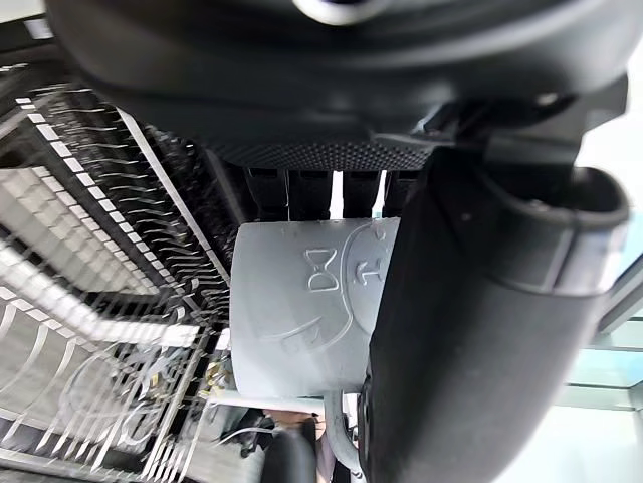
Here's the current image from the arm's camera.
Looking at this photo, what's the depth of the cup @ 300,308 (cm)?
10.0 cm

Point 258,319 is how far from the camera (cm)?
10.1 cm

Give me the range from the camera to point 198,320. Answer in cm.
63.6 cm

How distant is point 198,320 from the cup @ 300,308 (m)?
0.617 m

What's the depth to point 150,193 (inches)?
15.8 in

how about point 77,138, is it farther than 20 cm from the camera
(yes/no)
yes

